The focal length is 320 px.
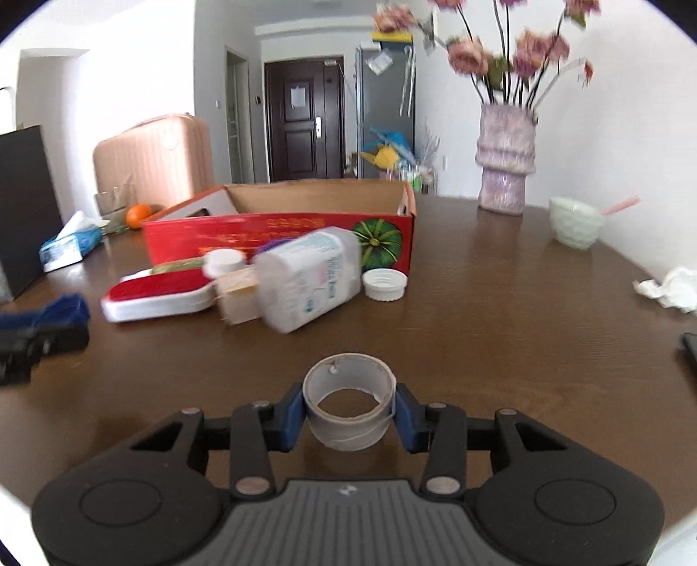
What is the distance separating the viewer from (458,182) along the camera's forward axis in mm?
1571

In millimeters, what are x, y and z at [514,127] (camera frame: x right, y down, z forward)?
(323, -371, 503)

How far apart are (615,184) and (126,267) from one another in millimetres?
879

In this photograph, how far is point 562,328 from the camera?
0.253m

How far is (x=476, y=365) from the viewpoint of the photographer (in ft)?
0.723

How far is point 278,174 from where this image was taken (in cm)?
453.4

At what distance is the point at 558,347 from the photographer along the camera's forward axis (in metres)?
0.231

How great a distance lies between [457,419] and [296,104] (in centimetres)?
504.7

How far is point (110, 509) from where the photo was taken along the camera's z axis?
3.8 cm

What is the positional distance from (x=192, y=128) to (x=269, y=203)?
309 mm

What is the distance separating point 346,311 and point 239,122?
13.833ft

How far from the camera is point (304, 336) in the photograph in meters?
0.252

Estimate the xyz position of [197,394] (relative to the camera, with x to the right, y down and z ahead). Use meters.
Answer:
(-0.102, 0.054, 0.196)

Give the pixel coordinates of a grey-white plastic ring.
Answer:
(348, 407)

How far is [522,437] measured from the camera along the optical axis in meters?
0.077

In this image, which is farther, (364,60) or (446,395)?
(364,60)

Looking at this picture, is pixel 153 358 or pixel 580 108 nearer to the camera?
pixel 153 358

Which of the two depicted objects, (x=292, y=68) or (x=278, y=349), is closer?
(x=278, y=349)
